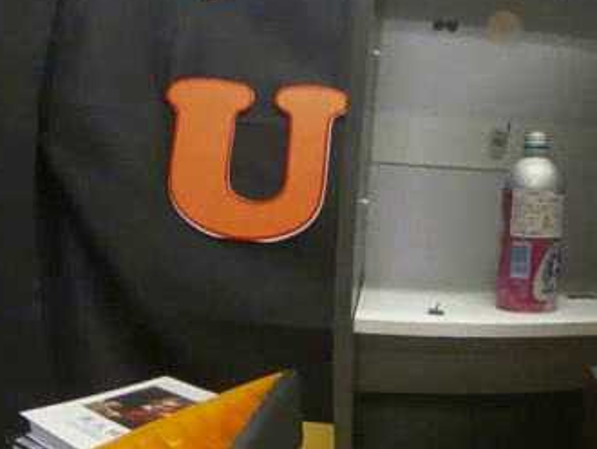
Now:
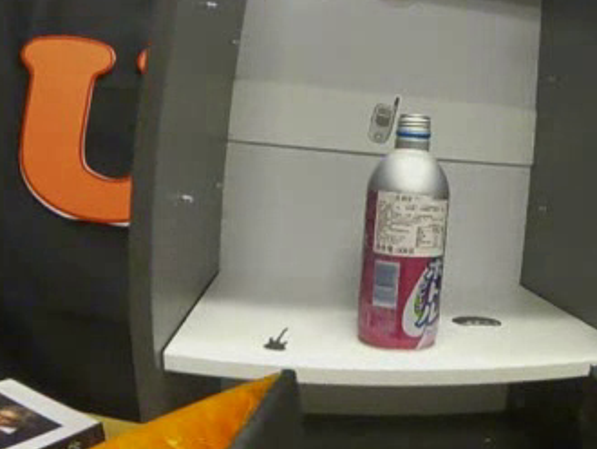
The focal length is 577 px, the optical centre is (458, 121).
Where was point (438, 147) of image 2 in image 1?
[554, 156]
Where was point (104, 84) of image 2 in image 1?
[244, 120]
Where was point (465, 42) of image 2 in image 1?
[563, 74]
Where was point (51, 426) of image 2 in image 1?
hidden
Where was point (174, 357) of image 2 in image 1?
[361, 323]
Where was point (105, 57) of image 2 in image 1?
[245, 96]
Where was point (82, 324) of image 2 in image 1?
[226, 329]
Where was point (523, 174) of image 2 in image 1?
out of view
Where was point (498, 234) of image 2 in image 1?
out of view
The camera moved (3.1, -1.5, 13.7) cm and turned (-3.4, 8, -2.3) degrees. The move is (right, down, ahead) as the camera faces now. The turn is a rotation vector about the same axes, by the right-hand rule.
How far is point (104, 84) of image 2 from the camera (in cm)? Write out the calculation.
Match in image 1: (244, 120)
Lens distortion: too large to triangulate
Estimated depth ≈ 68.8 cm
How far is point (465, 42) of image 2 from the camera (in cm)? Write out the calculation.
Match in image 1: (563, 74)
Lens distortion: too large to triangulate
Estimated depth ≈ 63.2 cm
